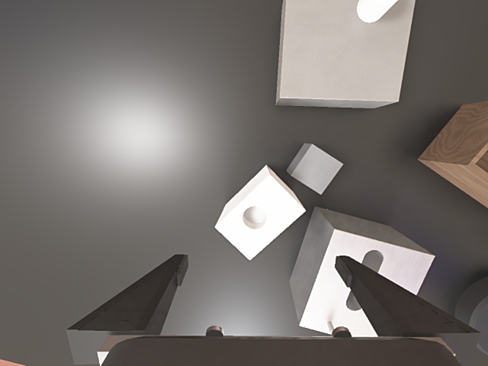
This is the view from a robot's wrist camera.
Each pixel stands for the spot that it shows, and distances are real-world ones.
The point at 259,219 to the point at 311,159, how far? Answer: around 6.9 cm
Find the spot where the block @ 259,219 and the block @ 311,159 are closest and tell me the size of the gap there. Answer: around 1.0 cm
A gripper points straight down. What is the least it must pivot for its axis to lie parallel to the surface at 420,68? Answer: around 90 degrees
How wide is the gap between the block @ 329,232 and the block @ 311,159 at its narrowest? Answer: around 2.1 cm
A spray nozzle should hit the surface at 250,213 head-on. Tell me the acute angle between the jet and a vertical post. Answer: around 0 degrees
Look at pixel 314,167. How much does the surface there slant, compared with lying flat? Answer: around 0 degrees
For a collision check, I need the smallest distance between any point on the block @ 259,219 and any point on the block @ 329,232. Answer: around 2.8 cm
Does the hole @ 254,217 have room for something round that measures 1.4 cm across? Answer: yes
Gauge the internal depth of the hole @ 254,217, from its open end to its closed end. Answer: around 1.3 cm
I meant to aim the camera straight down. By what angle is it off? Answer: around 11 degrees
